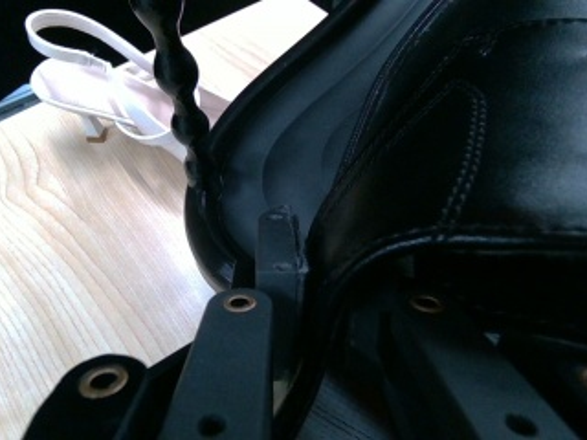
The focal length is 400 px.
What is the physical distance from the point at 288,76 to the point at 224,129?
0.04 meters

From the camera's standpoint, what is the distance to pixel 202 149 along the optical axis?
17.5 cm

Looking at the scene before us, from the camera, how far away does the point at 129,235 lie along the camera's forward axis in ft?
0.99

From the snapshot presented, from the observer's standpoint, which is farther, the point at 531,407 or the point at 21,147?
the point at 21,147

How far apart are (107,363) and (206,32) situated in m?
0.44

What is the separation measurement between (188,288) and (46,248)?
0.379 ft

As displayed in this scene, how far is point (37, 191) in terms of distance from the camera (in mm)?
319

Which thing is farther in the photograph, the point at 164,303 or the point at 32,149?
the point at 32,149

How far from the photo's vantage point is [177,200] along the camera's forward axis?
320 mm

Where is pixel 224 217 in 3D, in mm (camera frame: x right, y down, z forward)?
(-34, -1, 195)

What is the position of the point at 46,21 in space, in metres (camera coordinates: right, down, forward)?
(-0.170, -0.137, 0.265)

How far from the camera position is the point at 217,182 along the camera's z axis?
19.3 cm

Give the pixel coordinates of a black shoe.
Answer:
(485, 156)

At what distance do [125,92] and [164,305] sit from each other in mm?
158

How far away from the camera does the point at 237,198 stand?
0.649 feet

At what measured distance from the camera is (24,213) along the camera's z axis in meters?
0.31

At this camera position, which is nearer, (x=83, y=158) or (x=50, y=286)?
(x=50, y=286)

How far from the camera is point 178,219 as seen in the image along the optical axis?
31.1 centimetres
